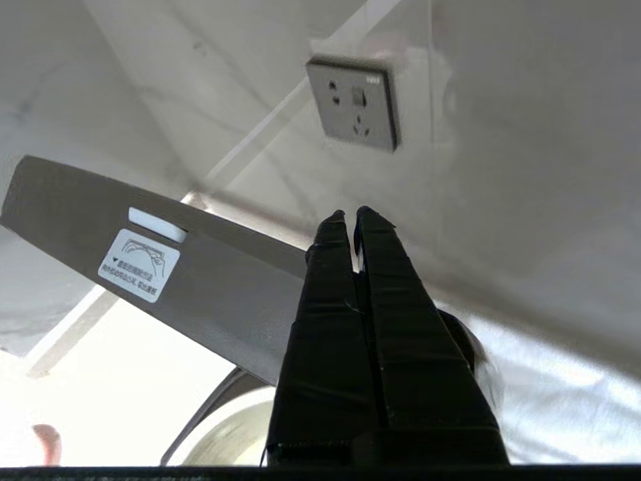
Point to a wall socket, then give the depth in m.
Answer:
(354, 103), 0.394 m

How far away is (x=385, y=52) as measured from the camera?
333 millimetres

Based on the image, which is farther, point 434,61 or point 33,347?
point 33,347

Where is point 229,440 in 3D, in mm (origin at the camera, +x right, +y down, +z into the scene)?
(-90, 197, 420)

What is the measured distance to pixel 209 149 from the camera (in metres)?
0.670

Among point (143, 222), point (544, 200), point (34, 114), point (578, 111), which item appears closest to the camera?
point (143, 222)

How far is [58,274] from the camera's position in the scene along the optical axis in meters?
0.661

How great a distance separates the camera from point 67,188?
0.197m

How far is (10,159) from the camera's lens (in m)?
0.564

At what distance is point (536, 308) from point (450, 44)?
0.315 m

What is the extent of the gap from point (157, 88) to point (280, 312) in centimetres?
57.8

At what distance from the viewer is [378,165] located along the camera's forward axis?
17.56 inches

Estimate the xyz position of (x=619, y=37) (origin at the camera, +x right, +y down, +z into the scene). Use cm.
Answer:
(16.1, -10.9, 22.6)

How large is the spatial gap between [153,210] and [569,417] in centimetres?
46.6

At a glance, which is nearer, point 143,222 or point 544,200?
point 143,222

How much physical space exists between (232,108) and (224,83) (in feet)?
0.128

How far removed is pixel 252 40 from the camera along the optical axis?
0.419 m

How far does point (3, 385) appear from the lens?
68.3cm
